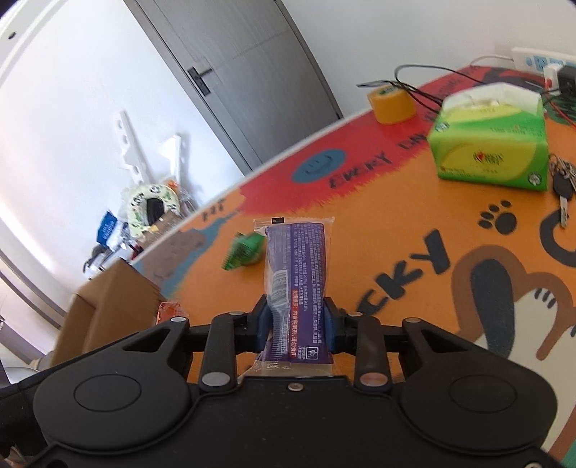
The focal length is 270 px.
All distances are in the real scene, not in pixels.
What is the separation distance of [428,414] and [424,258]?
195 millimetres

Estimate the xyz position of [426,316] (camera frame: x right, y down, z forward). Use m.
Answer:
(0.098, 0.059, 0.180)

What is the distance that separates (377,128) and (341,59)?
1.166 metres

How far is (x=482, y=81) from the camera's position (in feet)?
1.263

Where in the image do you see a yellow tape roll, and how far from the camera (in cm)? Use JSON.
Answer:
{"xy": [392, 103], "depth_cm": 38.8}

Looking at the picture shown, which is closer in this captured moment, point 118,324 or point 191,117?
point 118,324

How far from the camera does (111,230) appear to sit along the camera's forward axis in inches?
69.85

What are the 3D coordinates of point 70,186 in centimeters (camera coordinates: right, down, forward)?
(-179.8, -40.7, 155.0)

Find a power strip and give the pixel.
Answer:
(540, 63)

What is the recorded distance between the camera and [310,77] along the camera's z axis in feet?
5.478

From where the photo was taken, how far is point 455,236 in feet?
0.698

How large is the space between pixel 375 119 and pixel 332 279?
1.137 ft

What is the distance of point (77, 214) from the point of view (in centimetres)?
168.8

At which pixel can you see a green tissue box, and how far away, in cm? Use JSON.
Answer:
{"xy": [491, 153], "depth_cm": 19.4}

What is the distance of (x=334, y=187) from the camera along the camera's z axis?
1.175 feet

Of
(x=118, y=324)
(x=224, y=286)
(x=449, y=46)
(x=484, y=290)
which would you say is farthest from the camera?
(x=449, y=46)

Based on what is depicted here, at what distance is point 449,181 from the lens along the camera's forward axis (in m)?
0.260

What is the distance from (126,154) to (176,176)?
1.318 ft

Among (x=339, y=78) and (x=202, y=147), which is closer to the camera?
(x=339, y=78)

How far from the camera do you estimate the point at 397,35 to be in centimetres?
71.3

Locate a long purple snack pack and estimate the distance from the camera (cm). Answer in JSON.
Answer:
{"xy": [297, 274], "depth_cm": 14.3}
